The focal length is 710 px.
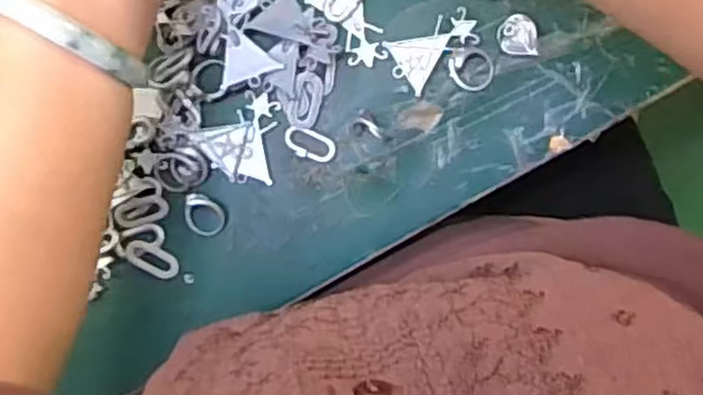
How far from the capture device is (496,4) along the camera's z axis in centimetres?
34.6

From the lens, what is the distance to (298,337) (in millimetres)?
270

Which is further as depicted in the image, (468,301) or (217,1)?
(217,1)

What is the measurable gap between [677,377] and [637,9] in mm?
132

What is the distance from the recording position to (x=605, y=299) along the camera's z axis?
0.755 ft

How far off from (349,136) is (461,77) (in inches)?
2.42

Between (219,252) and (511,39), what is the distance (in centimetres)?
17.9

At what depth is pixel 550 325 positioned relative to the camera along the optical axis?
0.228 m

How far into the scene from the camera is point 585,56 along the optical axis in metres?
0.343

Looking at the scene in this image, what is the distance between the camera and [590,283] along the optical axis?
9.44 inches

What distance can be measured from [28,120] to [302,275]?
0.147 m

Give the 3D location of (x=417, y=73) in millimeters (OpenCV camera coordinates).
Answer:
(33, -60, 350)

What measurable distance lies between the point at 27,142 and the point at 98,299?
13.2cm

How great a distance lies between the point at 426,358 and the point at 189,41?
0.200 m

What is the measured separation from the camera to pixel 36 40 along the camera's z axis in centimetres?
27.0

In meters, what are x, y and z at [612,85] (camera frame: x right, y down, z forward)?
(0.127, -0.054, 0.343)

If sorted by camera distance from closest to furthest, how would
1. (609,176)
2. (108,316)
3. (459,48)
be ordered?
(459,48) → (108,316) → (609,176)

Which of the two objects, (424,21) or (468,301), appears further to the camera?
(424,21)

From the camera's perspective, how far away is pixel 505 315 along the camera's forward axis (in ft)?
0.787

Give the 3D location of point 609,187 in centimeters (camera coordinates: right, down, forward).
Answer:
(20.1, -0.8, 54.1)

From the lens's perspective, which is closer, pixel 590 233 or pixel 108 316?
pixel 590 233

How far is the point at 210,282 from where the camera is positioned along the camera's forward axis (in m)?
0.372

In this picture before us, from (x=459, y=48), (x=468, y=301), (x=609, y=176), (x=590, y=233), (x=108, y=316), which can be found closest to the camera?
(x=468, y=301)
